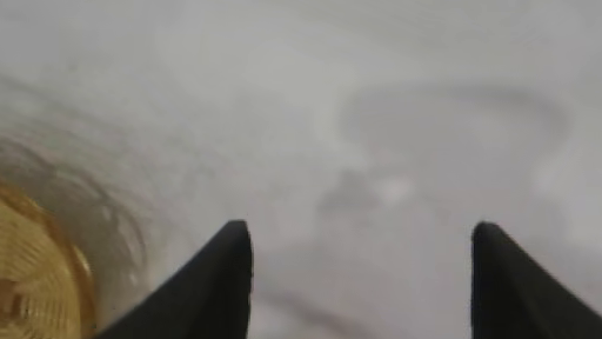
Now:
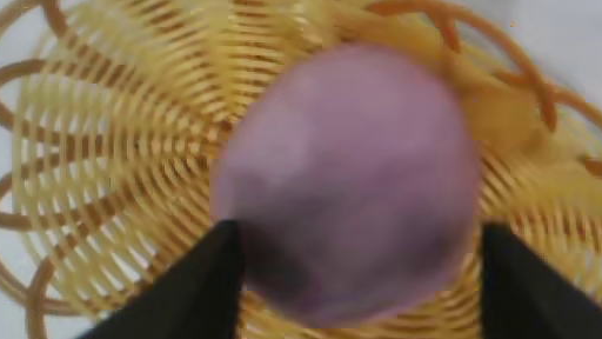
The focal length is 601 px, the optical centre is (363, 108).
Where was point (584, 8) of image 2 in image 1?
[106, 137]
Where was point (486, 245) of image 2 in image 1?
on the gripper
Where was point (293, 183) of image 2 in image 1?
out of view
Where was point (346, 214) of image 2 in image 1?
out of view
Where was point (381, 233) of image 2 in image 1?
out of view
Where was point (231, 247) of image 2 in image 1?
on the gripper
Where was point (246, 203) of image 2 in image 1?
out of view
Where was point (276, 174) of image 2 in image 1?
out of view
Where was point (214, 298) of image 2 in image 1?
on the gripper
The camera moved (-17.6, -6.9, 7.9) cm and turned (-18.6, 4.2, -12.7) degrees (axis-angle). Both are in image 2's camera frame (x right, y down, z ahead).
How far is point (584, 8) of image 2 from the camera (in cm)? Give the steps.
Same point in image 1: (106, 137)
Lens distortion: small
With the camera's turn undone = (106, 137) rotated by (18.6, -4.2, 12.7) degrees = (59, -133)
Disparity in x = 59 - 584 = -525 px
Pixels from centre = 59 - 363 = -304 px
Depth = (focal length · move right - pixels from centre · move ahead) / disparity = (601 · (-17.6) - (-304) · 7.9) / (-525) = (-10577.6 - (-2401.6)) / (-525) = -8176 / (-525) = 15.6 cm
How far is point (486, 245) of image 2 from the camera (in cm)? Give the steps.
Same point in image 1: it moves with the camera, so can't triangulate
Depth ≈ 11.4 cm
